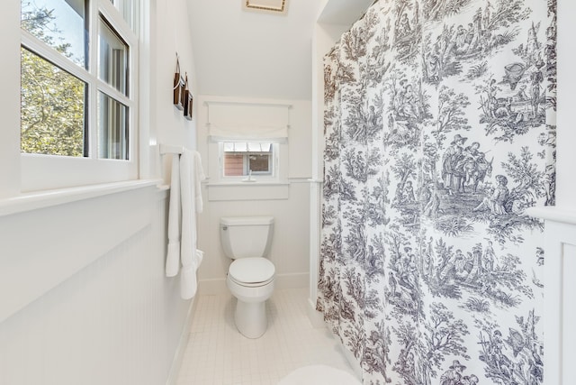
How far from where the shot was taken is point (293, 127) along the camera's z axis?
269cm

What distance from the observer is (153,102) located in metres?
1.12

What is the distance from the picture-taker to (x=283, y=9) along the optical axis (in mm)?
1994

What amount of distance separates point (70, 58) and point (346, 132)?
1283 mm

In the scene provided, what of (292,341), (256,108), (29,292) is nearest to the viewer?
(29,292)

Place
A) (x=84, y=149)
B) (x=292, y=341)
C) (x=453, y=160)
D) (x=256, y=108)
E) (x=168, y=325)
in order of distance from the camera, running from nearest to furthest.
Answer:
1. (x=84, y=149)
2. (x=453, y=160)
3. (x=168, y=325)
4. (x=292, y=341)
5. (x=256, y=108)

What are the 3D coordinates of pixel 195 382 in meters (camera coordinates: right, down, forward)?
(-0.50, 1.03, 1.52)

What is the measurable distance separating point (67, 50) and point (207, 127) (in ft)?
6.34

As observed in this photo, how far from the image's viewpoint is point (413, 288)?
1050mm

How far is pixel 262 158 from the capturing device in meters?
2.73

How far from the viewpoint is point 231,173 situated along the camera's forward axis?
2.69 m

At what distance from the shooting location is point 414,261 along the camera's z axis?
1041 mm

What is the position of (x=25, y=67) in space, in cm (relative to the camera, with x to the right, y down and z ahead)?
(-47, -22, 50)

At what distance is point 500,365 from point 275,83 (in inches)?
92.0

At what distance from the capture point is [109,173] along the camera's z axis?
31.9 inches

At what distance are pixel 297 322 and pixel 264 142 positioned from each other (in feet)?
5.26

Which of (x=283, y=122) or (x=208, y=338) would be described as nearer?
(x=208, y=338)

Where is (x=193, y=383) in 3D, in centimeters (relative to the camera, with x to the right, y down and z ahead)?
(-51, 103, 151)

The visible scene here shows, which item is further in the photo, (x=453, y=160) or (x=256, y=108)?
(x=256, y=108)

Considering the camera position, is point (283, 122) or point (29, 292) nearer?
point (29, 292)

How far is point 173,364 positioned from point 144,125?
123 centimetres

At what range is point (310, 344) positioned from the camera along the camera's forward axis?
186 centimetres

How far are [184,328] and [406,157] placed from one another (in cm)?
168
